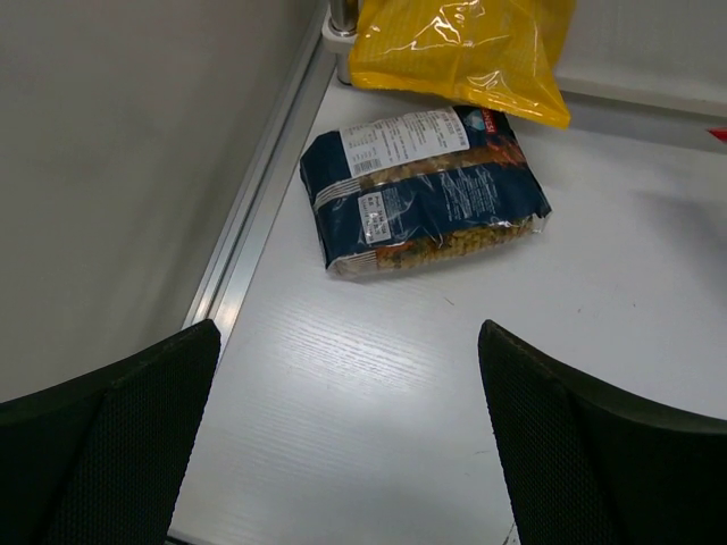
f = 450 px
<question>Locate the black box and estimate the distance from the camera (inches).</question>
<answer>The camera can't see the black box from here.</answer>
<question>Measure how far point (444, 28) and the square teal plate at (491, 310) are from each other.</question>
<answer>I don't see a square teal plate.</answer>
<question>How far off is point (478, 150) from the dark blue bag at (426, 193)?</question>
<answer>Best guess: 2.3 inches.</answer>
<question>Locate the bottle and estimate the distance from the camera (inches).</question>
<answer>This photo doesn't show any bottle.</answer>
